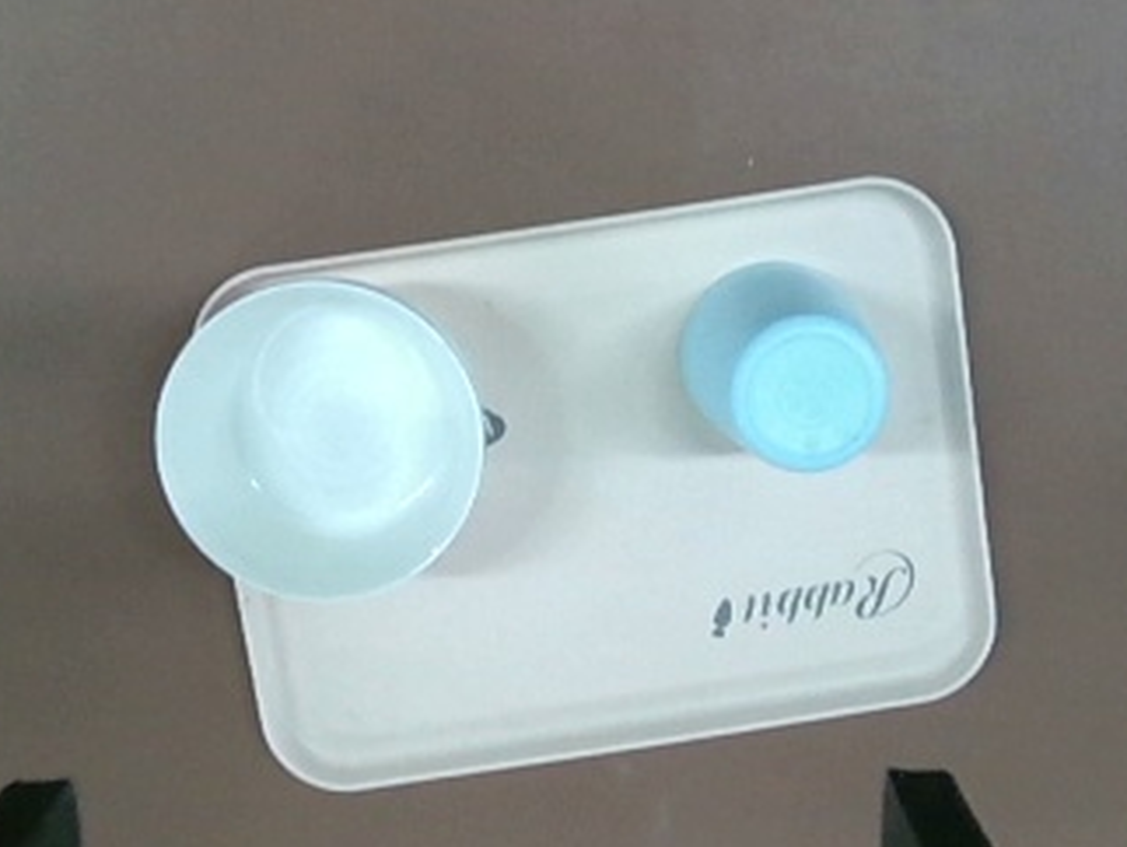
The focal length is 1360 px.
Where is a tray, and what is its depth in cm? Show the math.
Pixel: (645, 586)
Edge pixels: (567, 226), (643, 742)
Size in pixels = sqrt((643 - 567)**2 + (742 - 226)**2) = 522 px
True size ~ 21.8 cm
Distance from the camera = focal length * true size / size in pixels = 1360 * 21.8 / 522 = 56.8 cm
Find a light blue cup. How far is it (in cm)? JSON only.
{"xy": [785, 376], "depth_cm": 45.2}
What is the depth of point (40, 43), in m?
0.528
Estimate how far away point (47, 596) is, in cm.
55.5
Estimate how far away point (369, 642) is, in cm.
55.9
